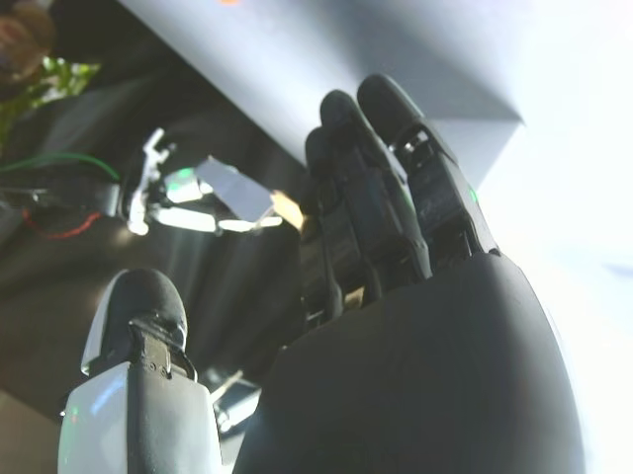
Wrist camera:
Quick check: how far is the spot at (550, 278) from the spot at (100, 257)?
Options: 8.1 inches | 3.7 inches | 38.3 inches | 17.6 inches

38.3 inches

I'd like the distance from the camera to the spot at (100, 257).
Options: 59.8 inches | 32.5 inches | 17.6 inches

32.5 inches

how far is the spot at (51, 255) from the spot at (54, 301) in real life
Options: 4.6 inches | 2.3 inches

4.6 inches

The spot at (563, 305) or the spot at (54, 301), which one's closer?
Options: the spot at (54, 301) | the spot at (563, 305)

the spot at (563, 305)

